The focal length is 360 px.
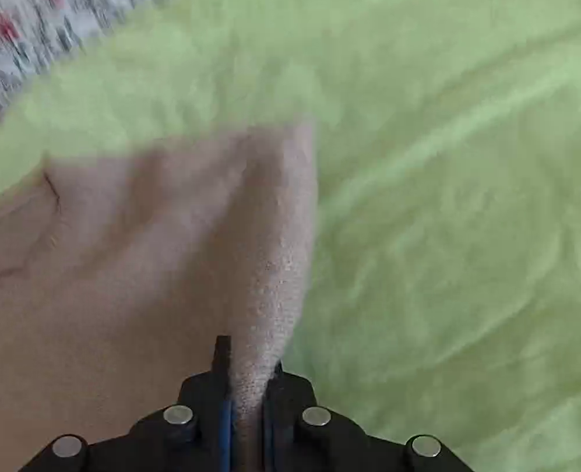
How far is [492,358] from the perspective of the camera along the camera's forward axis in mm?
93

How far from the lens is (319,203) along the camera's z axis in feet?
0.475

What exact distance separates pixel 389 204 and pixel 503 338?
0.063 meters

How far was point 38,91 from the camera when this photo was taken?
26.0 cm

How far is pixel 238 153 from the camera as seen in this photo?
15.3 cm

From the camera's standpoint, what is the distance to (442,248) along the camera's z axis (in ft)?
0.381

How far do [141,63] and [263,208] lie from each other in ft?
0.578

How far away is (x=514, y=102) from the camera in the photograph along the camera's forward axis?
124 mm

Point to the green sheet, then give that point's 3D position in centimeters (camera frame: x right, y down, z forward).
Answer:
[509,190], at (8.0, -1.7, 11.3)

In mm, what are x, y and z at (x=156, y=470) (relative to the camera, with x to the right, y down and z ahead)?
(-25, 46, 56)

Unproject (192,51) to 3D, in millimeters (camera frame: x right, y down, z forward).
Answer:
(-60, -122, 207)

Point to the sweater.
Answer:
(106, 289)

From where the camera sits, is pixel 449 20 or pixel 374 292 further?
pixel 449 20

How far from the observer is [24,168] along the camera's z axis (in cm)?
24.2

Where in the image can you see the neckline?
[14,225]

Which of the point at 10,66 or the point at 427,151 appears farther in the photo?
the point at 10,66

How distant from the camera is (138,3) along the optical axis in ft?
0.776

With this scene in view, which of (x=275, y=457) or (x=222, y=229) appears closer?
(x=275, y=457)

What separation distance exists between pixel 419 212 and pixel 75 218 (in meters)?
0.194

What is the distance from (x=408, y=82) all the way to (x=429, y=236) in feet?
0.243
